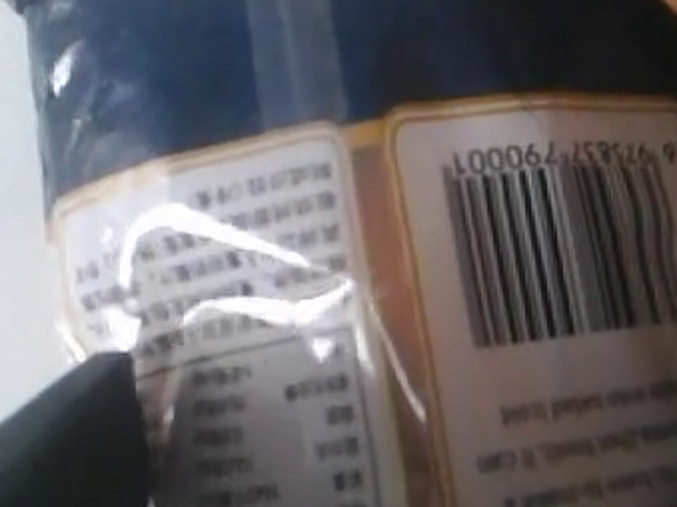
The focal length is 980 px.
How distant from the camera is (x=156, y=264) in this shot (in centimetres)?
11.8

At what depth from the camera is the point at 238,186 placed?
0.115m

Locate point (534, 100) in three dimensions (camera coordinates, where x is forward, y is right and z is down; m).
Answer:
(0.112, 0.023, -0.018)

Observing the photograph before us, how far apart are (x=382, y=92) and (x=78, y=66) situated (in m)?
0.040

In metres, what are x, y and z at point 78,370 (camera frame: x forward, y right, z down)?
(0.114, -0.028, 0.013)

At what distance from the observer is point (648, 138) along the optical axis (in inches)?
4.57

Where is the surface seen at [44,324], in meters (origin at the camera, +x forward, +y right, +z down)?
(0.152, -0.043, 0.010)

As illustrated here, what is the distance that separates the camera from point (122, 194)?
0.394 ft

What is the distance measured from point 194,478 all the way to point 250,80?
0.150ft

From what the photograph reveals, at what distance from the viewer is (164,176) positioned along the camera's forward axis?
118 mm

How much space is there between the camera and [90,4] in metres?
0.126

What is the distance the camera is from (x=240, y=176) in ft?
0.379

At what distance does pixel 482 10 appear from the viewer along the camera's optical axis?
0.115 m

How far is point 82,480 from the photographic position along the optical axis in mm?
105

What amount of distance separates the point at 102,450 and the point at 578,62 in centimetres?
6.9
